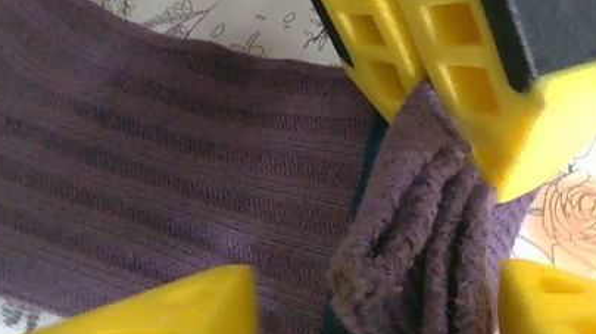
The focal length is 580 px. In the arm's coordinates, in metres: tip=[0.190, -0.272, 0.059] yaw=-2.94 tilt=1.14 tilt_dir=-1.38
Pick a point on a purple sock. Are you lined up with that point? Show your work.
Purple sock: pixel (136, 169)
Going straight down, the gripper lands at: (372, 291)
Error right in the image ≈ -0.058 m
Error up in the image ≈ 0.041 m
Image right, in the arm's axes = (cos(yaw), sin(yaw)) = (cos(-2.94), sin(-2.94)) = (-0.980, -0.200)
Image up, in the arm's axes = (-sin(yaw), cos(yaw)) = (0.200, -0.980)
Move = error right × image right + error up × image up = -0.058 × (-0.980, -0.200) + 0.041 × (0.200, -0.980) = (0.065, -0.029) m
Goal = tip + move = (0.190, -0.272) + (0.065, -0.029) = (0.255, -0.301) m
Distance to move = √(0.065² + (-0.029)²) = 0.071 m
Lined up (within 0.02 m)? 0.071 ≥ 0.02, so no
